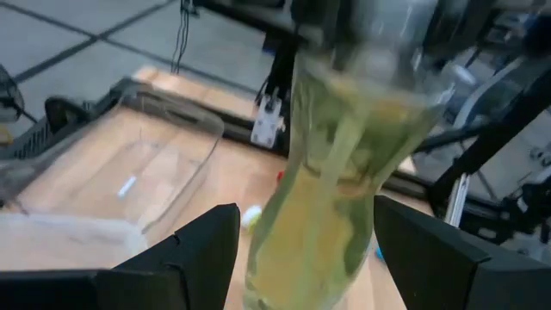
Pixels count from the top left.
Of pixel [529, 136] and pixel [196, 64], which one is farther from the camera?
Pixel [529, 136]
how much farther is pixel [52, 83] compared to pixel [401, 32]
~1.68 m
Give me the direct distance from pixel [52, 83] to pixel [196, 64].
~1.09 m
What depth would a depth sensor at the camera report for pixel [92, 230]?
~0.23 m
